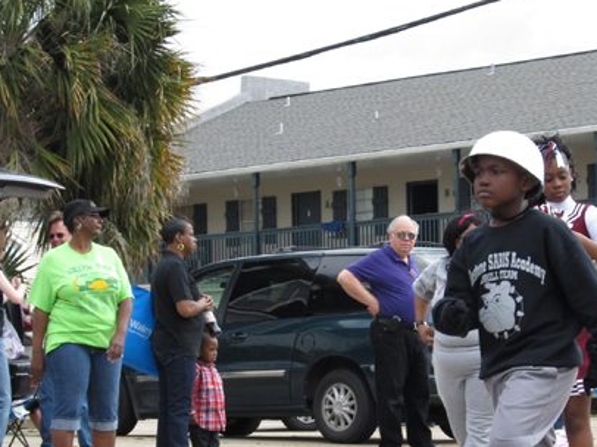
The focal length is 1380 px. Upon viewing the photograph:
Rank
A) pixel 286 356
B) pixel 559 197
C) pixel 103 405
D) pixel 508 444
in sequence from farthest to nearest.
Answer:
pixel 286 356 > pixel 103 405 > pixel 559 197 > pixel 508 444

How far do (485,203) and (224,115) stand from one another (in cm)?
3734

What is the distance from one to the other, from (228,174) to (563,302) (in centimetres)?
3111

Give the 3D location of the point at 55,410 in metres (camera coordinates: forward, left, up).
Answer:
(8.71, 1.53, -1.18)

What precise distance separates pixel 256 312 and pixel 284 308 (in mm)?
369

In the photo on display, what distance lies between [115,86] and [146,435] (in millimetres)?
4362

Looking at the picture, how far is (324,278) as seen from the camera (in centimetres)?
1360

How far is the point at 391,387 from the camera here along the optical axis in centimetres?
1157

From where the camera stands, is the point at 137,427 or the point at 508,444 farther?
the point at 137,427

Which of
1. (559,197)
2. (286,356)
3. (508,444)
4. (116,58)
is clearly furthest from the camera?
(116,58)

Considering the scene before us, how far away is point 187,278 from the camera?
928 centimetres

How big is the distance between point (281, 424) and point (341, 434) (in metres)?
4.78

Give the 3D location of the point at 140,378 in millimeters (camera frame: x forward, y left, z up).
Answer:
(14513, 1656, -1628)

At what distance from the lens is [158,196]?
16951 mm

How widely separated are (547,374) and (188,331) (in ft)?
13.9

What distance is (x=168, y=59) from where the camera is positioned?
1679 centimetres

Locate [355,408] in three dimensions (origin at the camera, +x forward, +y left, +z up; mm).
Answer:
(13347, -549, -1796)

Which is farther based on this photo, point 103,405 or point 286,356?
point 286,356

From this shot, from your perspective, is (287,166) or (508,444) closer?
(508,444)

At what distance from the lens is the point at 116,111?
53.1ft

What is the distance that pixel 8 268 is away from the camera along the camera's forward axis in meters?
14.5

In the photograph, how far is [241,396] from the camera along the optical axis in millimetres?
14030

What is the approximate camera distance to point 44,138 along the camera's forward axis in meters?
16.2
